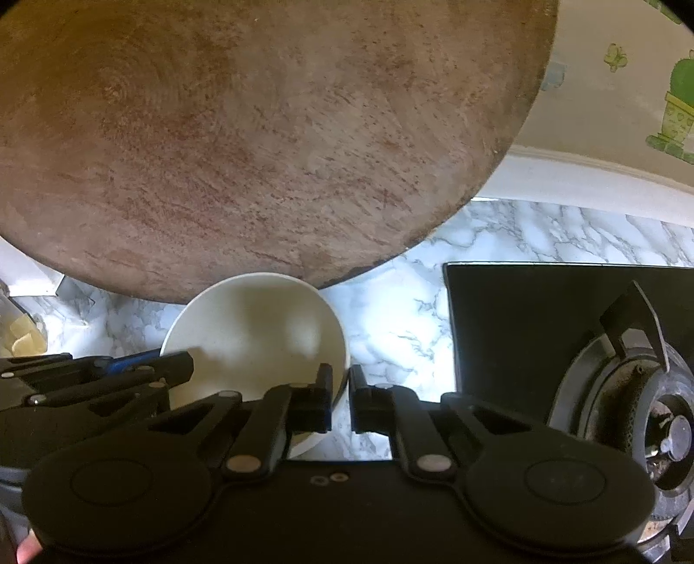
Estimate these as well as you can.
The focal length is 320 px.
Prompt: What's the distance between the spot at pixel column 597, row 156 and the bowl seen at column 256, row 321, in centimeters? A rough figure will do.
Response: 36 cm

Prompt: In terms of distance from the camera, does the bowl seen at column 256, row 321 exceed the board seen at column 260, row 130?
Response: yes

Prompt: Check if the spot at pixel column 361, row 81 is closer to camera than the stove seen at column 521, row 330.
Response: yes

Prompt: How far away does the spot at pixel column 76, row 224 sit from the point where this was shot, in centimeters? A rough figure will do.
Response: 16 cm

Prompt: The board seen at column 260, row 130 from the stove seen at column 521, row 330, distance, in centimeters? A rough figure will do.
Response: 21 cm

